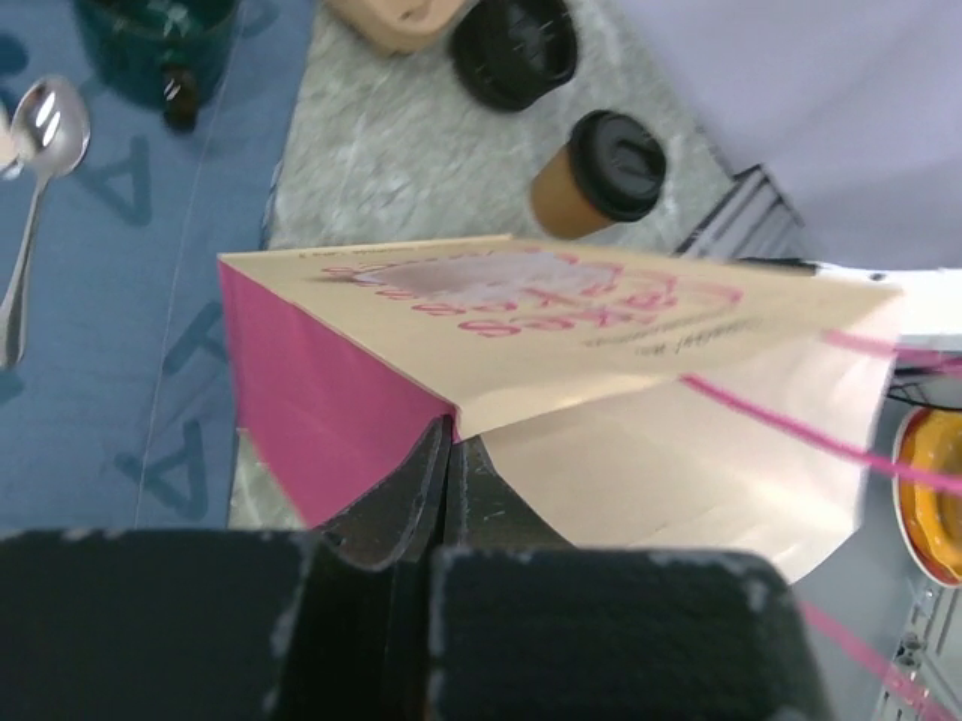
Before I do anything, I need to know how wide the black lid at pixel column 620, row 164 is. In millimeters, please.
Around 83 millimeters, I'd say.
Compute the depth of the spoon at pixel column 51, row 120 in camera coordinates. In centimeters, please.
About 34.1 centimeters from the camera.
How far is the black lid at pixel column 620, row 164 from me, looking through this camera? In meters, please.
Close to 0.435 meters.
